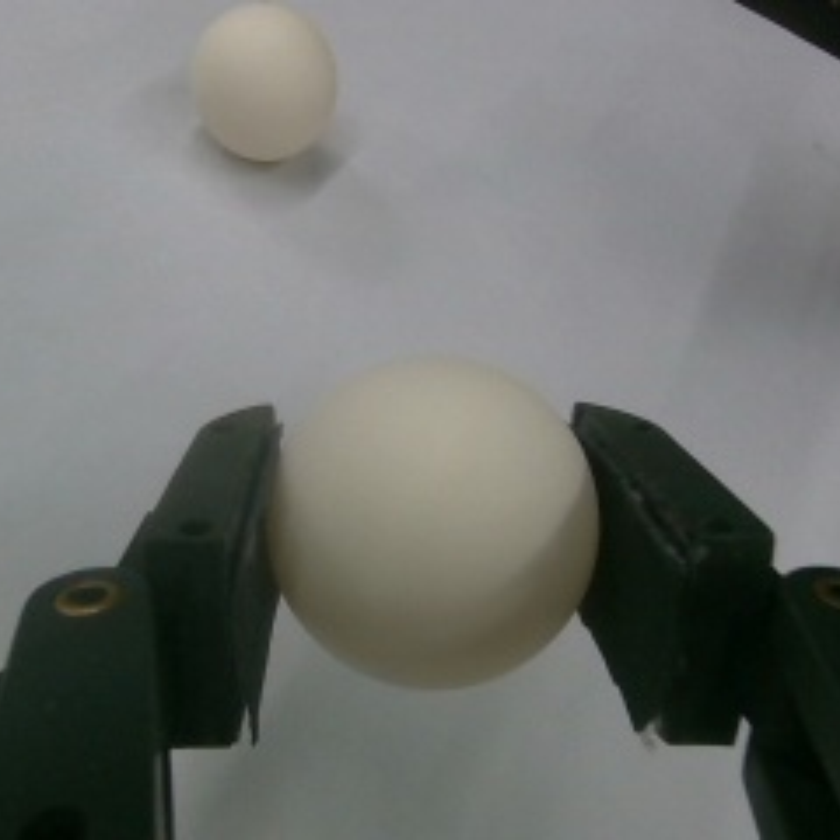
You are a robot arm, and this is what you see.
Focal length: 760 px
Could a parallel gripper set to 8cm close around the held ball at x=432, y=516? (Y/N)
Y.
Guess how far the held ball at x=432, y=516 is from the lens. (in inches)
About 2.8in.
